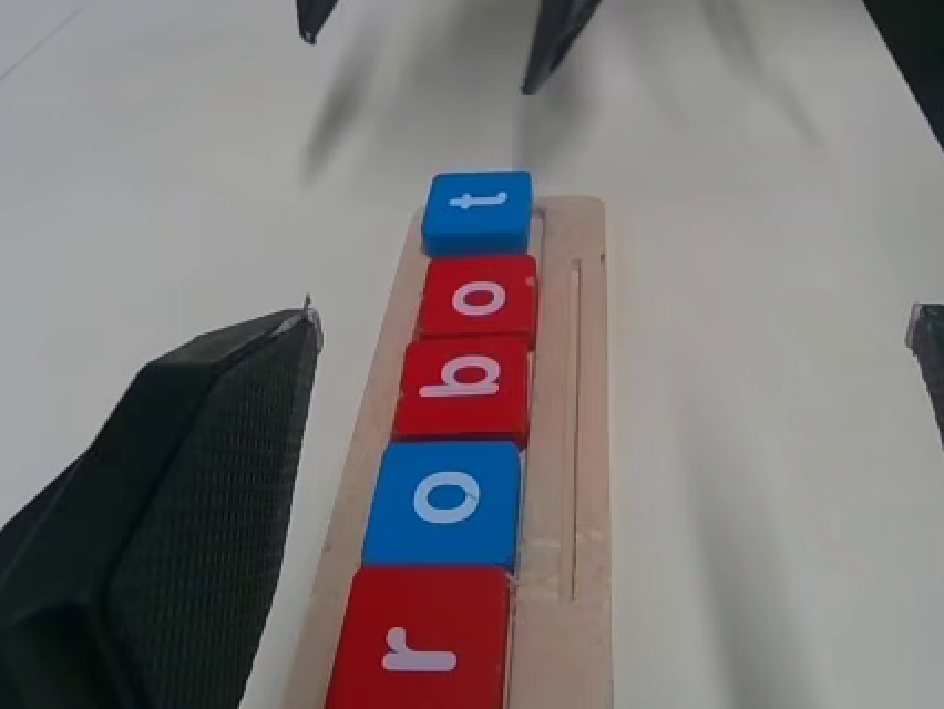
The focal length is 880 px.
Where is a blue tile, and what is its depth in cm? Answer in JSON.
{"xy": [446, 497], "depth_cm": 18.5}
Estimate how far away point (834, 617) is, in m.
0.169
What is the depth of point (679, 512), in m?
0.191
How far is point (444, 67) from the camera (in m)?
0.365
